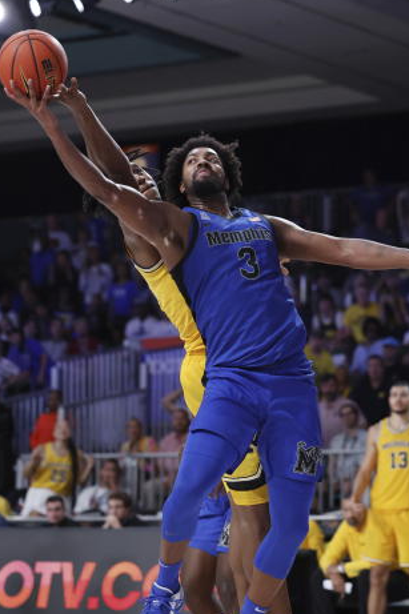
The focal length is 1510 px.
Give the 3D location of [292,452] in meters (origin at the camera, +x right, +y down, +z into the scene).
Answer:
(0.40, 0.66, 6.88)

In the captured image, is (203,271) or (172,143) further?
(172,143)

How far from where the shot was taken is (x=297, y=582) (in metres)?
13.3

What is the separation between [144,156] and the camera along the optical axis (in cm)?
850

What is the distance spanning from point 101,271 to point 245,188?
3.58 metres

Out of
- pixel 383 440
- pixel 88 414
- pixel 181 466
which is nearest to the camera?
pixel 181 466

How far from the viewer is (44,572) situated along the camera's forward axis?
14443 millimetres

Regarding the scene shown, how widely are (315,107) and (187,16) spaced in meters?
5.62

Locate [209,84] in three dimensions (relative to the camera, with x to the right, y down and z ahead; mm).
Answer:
(83, -3482, 23582)

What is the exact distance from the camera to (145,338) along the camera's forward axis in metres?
21.3

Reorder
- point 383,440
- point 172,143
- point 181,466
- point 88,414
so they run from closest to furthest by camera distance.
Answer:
point 181,466, point 383,440, point 88,414, point 172,143

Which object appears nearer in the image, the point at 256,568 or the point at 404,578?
the point at 256,568

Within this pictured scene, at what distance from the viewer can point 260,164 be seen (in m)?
26.0

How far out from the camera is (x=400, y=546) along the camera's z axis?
43.0 ft

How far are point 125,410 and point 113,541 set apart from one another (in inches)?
228

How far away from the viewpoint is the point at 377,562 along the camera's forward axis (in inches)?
518

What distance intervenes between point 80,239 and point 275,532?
1846 centimetres

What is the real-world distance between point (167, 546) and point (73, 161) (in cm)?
180

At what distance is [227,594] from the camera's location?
9108 millimetres

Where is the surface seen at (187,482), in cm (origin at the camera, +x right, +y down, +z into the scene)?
(-8, 78, 668)

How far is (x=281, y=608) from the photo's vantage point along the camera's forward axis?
286 inches

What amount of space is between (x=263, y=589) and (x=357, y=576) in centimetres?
683
